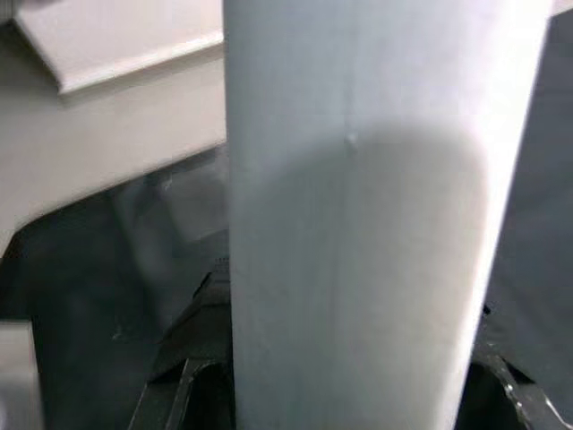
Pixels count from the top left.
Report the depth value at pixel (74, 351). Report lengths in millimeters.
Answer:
~206 millimeters.
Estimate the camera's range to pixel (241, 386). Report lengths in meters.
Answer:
~0.059 meters.
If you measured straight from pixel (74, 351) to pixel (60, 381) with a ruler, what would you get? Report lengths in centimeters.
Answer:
~1.6 centimeters.
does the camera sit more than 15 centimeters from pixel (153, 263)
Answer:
Yes.
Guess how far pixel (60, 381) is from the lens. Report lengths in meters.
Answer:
~0.198 meters.
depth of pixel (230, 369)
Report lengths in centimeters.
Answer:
~6.0 centimeters.
